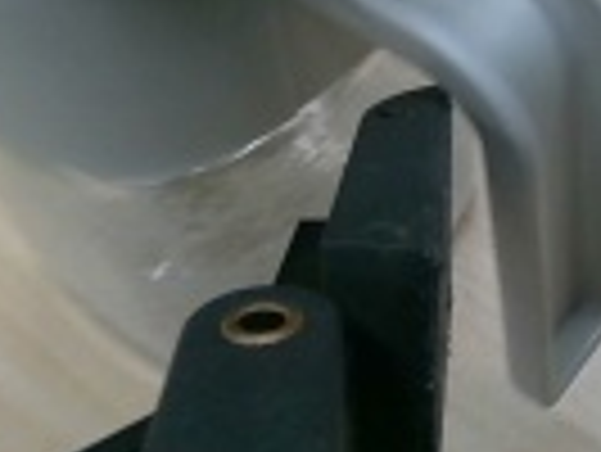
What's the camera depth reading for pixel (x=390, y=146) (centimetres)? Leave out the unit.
8.8
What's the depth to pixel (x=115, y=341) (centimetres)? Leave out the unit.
18.8
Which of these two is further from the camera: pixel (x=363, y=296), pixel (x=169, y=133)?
pixel (x=169, y=133)
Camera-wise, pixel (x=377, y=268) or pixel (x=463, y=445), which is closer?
pixel (x=377, y=268)
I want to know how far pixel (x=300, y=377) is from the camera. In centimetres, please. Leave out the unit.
6.6
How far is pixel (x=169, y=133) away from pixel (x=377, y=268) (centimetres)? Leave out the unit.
5.7
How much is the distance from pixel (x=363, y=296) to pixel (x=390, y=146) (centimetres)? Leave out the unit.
1.9
